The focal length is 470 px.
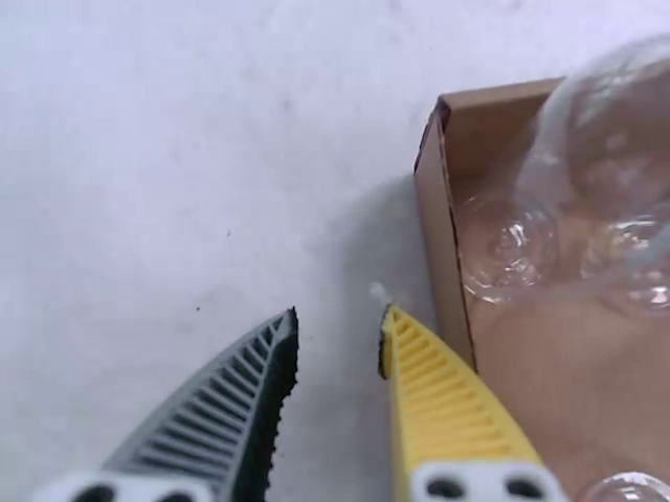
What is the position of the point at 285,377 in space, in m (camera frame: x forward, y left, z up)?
(0.115, 0.010, -0.031)

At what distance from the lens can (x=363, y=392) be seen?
0.482 ft

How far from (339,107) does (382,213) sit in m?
0.039

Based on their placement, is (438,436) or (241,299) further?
(241,299)

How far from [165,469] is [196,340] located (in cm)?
7.3

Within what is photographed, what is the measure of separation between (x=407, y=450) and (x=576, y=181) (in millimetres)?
109

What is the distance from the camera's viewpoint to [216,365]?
104 millimetres

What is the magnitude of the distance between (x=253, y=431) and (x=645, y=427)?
124 mm

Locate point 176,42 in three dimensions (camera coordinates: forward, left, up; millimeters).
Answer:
(164, 51, 70)

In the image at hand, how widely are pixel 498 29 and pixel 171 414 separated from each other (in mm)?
158

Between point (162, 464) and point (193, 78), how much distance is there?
0.126 meters

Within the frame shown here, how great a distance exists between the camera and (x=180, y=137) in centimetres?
15.9

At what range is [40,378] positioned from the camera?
14.8 centimetres

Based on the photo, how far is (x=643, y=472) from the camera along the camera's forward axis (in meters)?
0.141

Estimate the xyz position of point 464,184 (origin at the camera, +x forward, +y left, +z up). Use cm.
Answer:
(14.8, -4.3, 1.9)

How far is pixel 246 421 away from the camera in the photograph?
88 millimetres

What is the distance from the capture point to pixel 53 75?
0.162 meters

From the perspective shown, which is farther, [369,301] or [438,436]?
[369,301]

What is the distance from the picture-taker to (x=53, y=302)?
151 millimetres

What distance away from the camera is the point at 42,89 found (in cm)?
16.1
